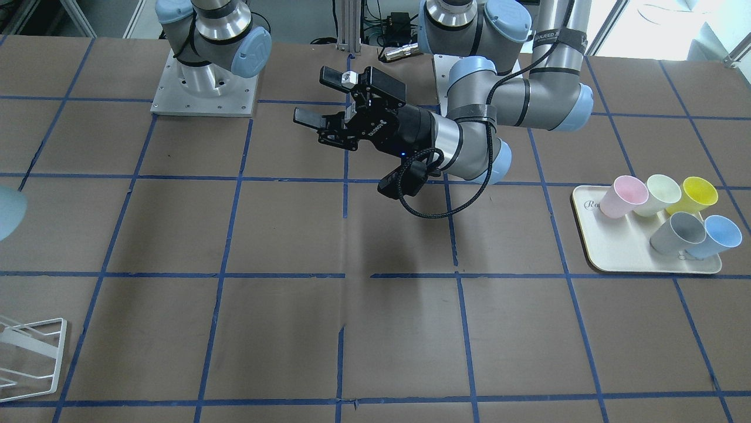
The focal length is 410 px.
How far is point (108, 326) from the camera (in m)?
0.776
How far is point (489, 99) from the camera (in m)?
0.620
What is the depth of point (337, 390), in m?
0.742
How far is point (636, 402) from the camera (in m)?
0.755
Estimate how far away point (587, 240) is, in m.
0.913
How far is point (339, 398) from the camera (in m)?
0.738
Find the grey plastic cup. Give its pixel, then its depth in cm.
(676, 234), 86.2 cm
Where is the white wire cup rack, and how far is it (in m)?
(46, 338), 0.759 m
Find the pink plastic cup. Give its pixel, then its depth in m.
(626, 193), 0.933 m
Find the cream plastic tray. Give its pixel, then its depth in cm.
(622, 244), 91.3 cm
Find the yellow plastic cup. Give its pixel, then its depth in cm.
(697, 193), 93.2 cm
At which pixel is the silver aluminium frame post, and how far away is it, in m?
(349, 20), 1.111 m
